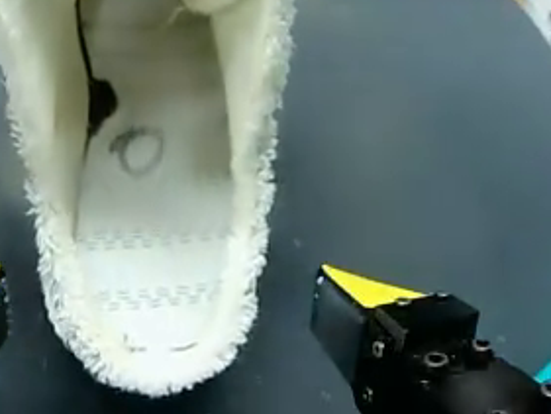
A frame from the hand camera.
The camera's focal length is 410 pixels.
Estimate how far from the lens pixel (410, 346) is. Answer in millimetres. Roughly is fine. -> 79 millimetres
Estimate how far from the lens pixel (159, 173) is. Answer in millimetres. Roughly is fine. -> 166 millimetres
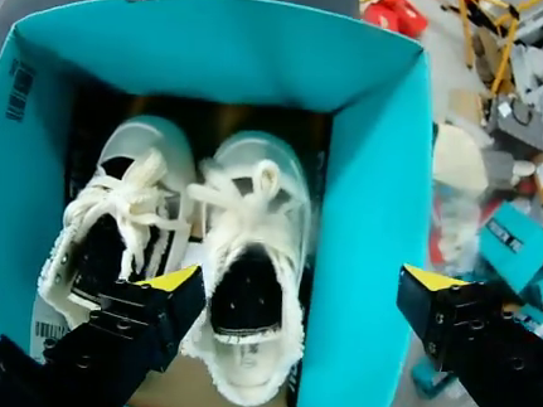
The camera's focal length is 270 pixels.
Estimate how far from the lens the shoes at (252, 256) is. Answer in millimetres. Roughly is fine. -> 182 millimetres
Estimate how far from the lens pixel (166, 263) is. Answer in millimetres. Roughly is fine. -> 219 millimetres
